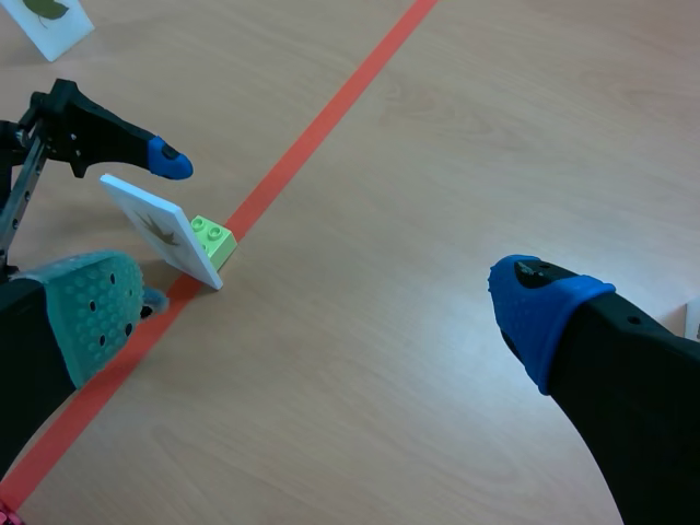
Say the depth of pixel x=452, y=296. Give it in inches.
Approx. 12.1 inches.
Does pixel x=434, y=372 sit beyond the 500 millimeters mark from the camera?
No.
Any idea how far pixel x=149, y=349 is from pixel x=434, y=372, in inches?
Approx. 7.9 inches.
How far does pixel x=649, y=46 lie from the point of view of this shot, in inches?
Approx. 15.7 inches.
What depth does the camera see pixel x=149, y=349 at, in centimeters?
Approx. 30.2 centimeters.
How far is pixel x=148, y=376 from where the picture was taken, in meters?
Approx. 0.294 meters.
